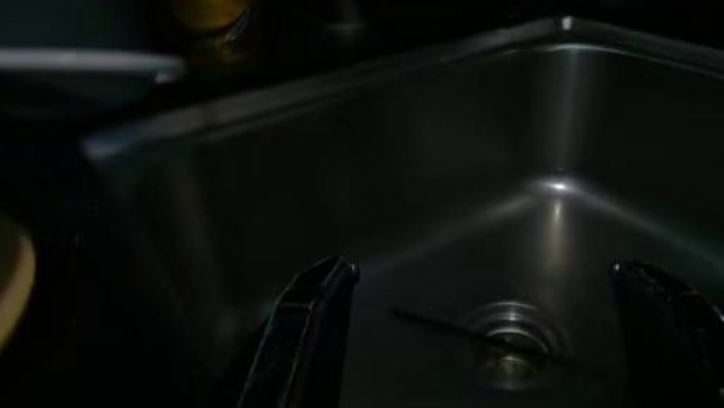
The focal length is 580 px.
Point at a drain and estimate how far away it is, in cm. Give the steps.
Position in the image: (517, 344)
Endpoints: (467, 346), (562, 346)
Size in pixels = 562 - 467 = 95 px
Actual size ~ 8.6 cm
Distance = focal length * actual size / size in pixels = 580 * 8.6 / 95 = 52.5 cm
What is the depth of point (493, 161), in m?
0.638
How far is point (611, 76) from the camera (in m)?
0.617
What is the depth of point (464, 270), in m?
0.596
